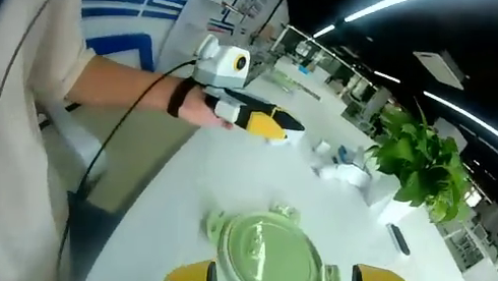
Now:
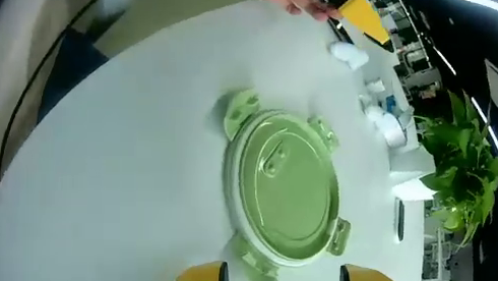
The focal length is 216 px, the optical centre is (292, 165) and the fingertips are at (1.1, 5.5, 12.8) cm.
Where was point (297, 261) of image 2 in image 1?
out of view
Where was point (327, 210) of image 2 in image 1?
[312, 262]
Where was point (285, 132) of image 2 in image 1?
[253, 226]
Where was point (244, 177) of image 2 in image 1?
[235, 264]
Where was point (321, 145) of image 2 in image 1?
[286, 220]
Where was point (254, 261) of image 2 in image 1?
out of view
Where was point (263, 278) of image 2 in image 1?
out of view
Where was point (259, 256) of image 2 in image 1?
out of view
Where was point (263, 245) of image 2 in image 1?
out of view
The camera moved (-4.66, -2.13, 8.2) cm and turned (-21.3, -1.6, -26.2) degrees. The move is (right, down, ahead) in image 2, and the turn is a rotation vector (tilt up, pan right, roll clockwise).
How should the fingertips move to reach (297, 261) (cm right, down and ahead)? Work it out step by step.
Match in image 1: out of view, so can't triangulate
Depth ≈ 19.1 cm
Right of the camera ≈ 0.5 cm
Down from the camera ≈ 9.1 cm
From the fingertips = (right, down, depth) − fingertips = (0.5, 9.1, 19.1) − (1.1, 5.5, 12.8) = (-0.6, 3.6, 6.3) cm
Between the fingers? no
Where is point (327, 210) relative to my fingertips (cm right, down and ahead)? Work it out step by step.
Match in image 1: (312, 262)
Lens distortion: too large to triangulate
Depth ≈ 25.7 cm
Right of the camera ≈ 4.3 cm
Down from the camera ≈ 5.5 cm
From the fingertips = (right, down, depth) − fingertips = (4.3, 5.5, 25.7) − (1.1, 5.5, 12.8) = (3.2, 0.0, 12.9) cm
Between the fingers? no
